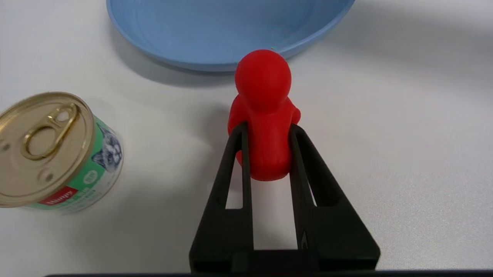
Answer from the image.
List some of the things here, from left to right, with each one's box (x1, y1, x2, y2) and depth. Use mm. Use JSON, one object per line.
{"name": "cat food can", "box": [0, 92, 123, 214], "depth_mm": 128}
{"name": "blue bowl", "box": [107, 0, 354, 72], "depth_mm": 198}

